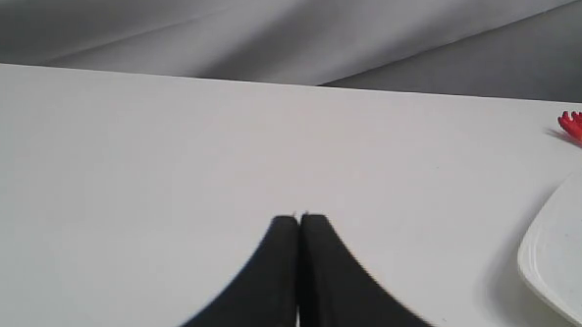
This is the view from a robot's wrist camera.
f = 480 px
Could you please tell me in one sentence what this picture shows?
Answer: It shows a mostly empty pale tabletop with part of a round white dish and a small red object at the right edge, and dark gripper parts at the bottom.
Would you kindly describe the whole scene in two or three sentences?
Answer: A plain, light-coloured table fills most of the view, with a grey, softly shaded backdrop behind it. At the right edge, part of a white, rounded dish and a small bright red object can be seen. Dark, pointed gripper parts reach up from the bottom of the picture.
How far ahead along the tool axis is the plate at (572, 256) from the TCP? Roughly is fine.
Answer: 23 cm
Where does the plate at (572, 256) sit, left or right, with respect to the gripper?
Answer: right
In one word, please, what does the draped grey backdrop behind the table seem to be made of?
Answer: Fabric
